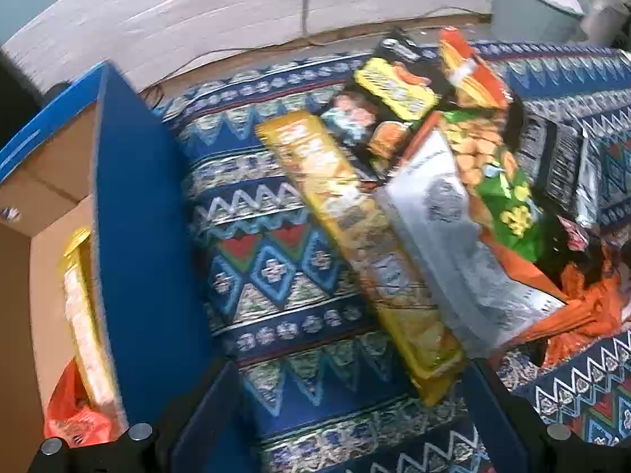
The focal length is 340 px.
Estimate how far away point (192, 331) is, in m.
0.184
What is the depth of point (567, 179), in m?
0.243
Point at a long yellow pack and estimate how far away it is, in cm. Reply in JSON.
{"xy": [302, 145], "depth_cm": 23.0}
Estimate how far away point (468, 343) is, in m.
0.195
